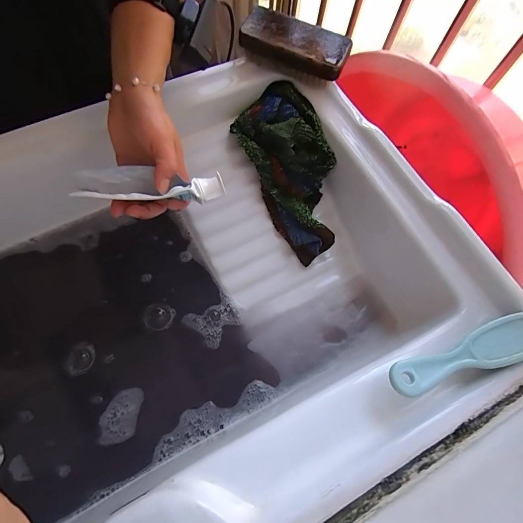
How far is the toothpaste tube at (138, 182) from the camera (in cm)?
33.9
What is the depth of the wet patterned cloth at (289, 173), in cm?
45.1
